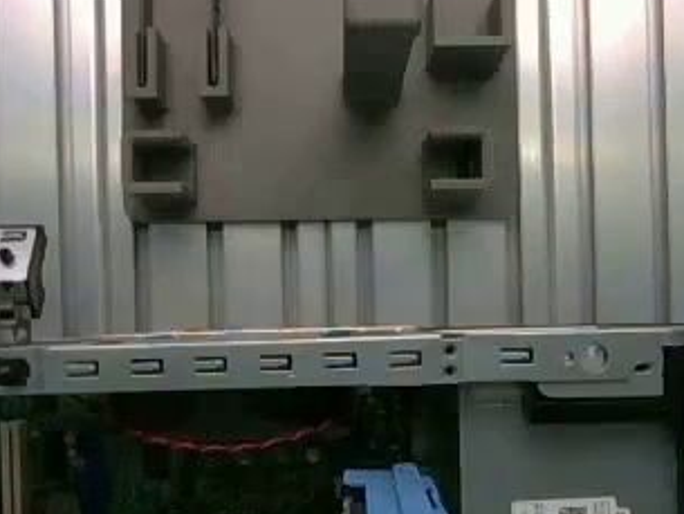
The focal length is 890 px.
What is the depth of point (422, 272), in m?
0.474
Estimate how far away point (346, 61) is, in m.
0.388
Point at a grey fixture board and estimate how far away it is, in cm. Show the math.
Pixel: (321, 63)
Edges: (125, 7), (513, 4)
Span in pixels = √((513 - 125)² + (7 - 4)²) = 388 px
Physical span ≈ 20.0 cm
Distance from the camera = focal length × physical span / span in pixels = 890 × 20.0 / 388 = 45.9 cm
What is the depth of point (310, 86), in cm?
46.7
